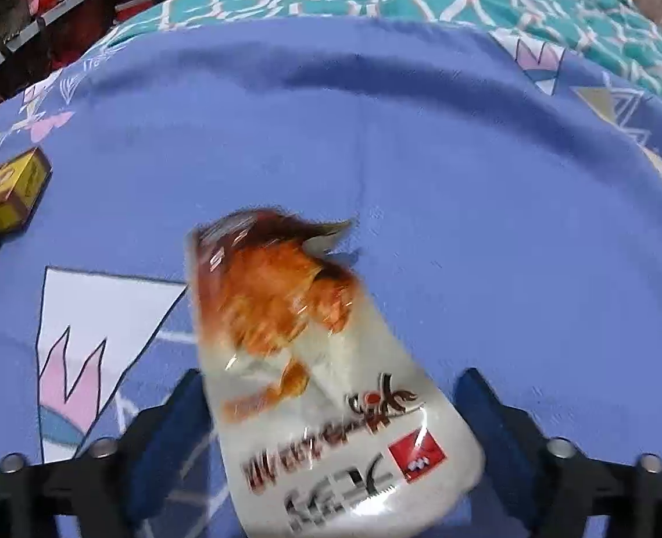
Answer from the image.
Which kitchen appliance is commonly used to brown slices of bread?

A toaster

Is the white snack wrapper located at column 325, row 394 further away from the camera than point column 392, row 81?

No.

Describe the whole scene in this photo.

A glossy packet with a white lower part and an orange-brown food picture sits between the dark jaws of a gripper. Beneath it is blue fabric printed with white, pink and teal shapes, and a small yellow box lies near the left edge. A teal fabric with a white pattern runs along the top.

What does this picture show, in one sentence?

A gripper's dark jaws are on either side of a shiny printed food packet above a patterned blue cloth.

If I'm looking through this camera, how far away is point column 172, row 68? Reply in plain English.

Maybe 0.247 meters.

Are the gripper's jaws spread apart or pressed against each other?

Spread apart

